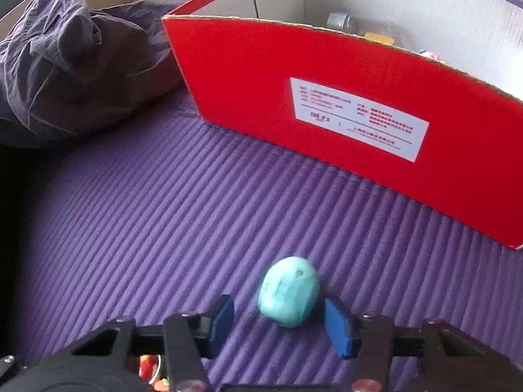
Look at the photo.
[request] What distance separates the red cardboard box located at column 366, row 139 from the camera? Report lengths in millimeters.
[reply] 165 millimeters
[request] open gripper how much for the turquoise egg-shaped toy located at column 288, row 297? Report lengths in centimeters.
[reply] 3.0 centimeters
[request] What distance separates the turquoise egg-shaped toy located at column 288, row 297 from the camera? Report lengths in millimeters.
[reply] 151 millimeters
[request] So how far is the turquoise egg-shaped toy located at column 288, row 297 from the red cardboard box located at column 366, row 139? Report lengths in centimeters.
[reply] 10.1 centimeters
